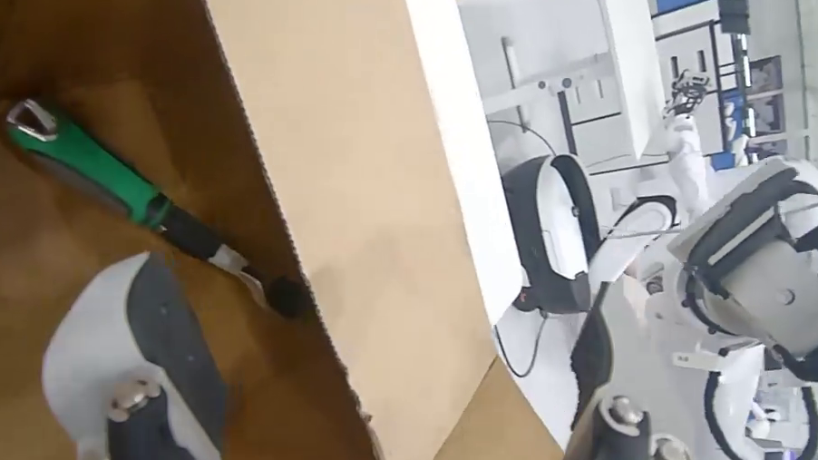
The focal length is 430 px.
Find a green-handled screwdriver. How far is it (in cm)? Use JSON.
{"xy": [38, 128], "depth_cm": 21.4}
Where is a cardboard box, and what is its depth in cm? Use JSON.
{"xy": [212, 2], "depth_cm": 13.0}
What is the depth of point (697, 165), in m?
1.49
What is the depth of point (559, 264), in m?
1.81
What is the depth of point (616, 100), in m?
2.65
